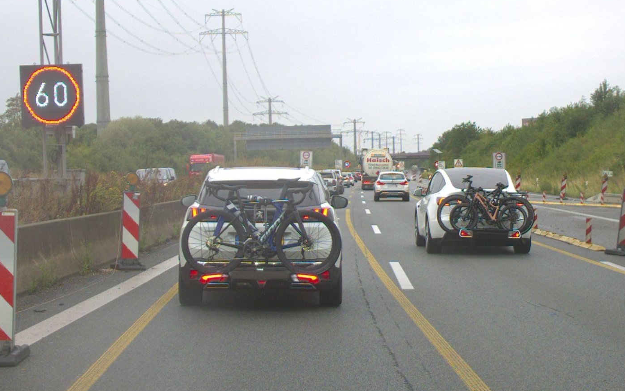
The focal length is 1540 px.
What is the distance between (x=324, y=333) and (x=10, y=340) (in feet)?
11.4

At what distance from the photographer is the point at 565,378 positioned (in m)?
11.5

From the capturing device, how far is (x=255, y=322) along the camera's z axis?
15.6 meters

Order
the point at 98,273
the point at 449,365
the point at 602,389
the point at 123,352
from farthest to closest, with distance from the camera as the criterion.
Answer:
the point at 98,273, the point at 123,352, the point at 449,365, the point at 602,389

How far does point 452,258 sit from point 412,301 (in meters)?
8.96

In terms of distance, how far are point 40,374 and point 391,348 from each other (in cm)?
334

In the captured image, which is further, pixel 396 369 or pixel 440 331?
pixel 440 331

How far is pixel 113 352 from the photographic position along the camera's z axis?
42.0 feet

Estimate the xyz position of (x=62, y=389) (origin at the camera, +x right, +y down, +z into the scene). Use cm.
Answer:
(-174, 134, 1066)

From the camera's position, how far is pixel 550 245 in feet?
103

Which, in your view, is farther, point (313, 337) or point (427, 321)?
point (427, 321)

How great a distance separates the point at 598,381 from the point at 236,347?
3384 millimetres

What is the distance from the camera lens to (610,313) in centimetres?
1682

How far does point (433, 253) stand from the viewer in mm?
28309

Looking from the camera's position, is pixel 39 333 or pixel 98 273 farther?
pixel 98 273

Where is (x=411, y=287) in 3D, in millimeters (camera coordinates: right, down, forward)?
(1301, 1206, 20395)

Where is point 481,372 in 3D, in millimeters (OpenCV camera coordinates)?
(1285, 1338, 11763)

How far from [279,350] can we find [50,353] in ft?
6.29

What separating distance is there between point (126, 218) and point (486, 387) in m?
16.0

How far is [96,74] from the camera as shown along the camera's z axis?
27701 mm

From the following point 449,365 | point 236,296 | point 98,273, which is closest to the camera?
point 449,365

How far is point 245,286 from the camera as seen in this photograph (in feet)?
50.8

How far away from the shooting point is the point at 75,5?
2787 centimetres
